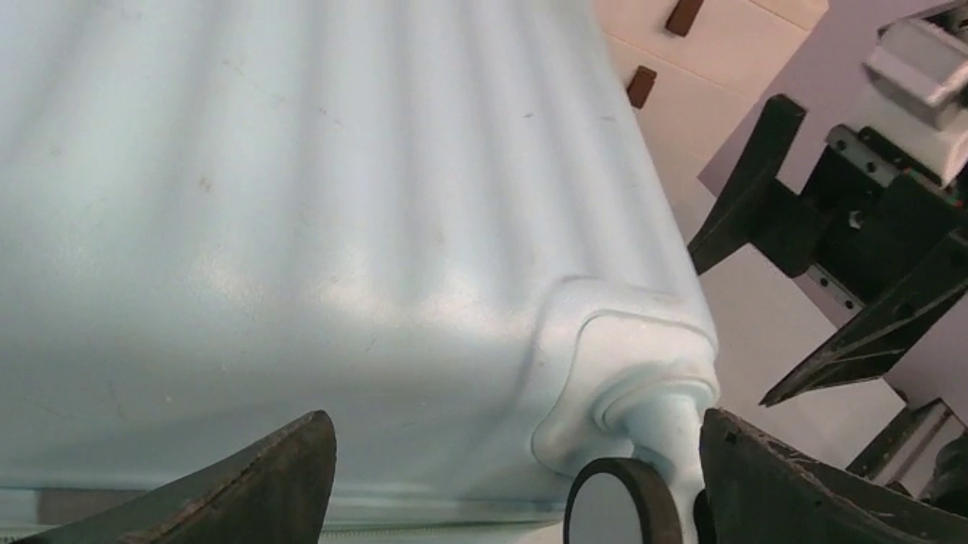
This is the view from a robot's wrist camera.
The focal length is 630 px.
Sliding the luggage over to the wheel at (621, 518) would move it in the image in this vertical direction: down.
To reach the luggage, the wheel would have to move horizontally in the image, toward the left.
